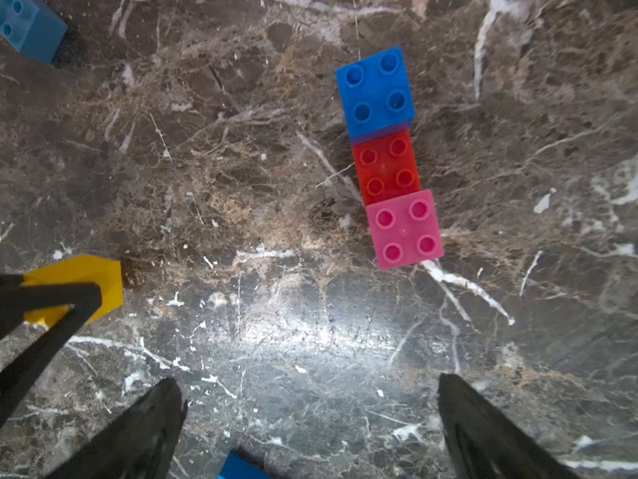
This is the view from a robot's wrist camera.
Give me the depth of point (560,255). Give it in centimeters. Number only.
16
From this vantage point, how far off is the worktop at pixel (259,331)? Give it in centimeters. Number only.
20
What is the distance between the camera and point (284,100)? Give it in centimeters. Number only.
17
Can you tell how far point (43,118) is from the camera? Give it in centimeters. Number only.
20
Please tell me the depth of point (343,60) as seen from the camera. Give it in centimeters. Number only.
17
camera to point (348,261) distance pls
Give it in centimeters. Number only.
18
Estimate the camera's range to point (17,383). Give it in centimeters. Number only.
13
